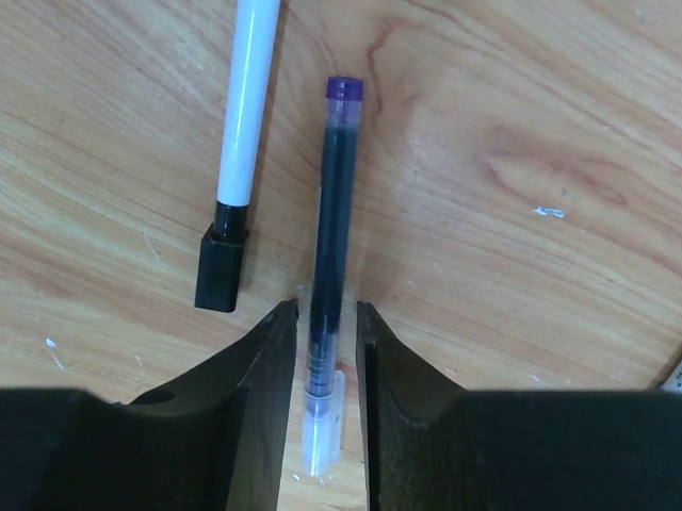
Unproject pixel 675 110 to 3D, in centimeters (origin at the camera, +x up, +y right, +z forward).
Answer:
(4.0, 9.3, 12.5)

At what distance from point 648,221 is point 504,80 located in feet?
0.218

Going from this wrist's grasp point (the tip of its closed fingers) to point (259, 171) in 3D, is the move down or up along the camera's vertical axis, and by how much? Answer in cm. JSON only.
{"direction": "up", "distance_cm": 4.2}

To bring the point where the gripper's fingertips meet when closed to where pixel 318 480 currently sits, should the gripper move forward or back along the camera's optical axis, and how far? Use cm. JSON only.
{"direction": "forward", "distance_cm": 4.2}

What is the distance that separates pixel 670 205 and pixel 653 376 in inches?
2.75

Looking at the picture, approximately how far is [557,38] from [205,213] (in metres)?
0.108

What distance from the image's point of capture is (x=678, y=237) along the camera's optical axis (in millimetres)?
143

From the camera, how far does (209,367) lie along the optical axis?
9.0cm

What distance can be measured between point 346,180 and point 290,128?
0.021 meters

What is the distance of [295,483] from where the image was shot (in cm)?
19.2

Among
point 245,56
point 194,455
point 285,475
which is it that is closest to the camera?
point 194,455

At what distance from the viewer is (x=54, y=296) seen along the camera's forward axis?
149 millimetres

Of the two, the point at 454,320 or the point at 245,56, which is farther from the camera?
the point at 454,320

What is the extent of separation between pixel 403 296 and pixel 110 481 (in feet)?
0.388

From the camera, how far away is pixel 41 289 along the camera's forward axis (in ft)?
0.482

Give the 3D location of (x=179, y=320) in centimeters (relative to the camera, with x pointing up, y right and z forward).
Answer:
(-2.2, -5.4, 15.4)

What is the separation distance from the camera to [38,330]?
0.507ft

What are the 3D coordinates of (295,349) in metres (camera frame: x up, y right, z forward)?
(-0.030, -0.014, 0.145)

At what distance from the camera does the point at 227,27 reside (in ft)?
0.374

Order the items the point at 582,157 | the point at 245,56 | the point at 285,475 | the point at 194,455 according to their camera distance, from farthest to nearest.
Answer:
the point at 285,475 > the point at 582,157 > the point at 245,56 > the point at 194,455

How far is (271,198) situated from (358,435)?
0.337ft

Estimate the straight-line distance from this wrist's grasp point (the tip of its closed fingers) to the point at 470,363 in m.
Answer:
0.057

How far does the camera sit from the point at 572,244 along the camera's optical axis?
14.3 centimetres

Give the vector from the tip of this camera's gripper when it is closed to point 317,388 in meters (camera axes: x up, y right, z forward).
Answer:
(-0.027, -0.003, 0.008)

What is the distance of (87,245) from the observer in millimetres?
140

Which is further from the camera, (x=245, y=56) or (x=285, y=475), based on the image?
(x=285, y=475)

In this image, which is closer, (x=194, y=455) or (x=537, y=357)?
(x=194, y=455)
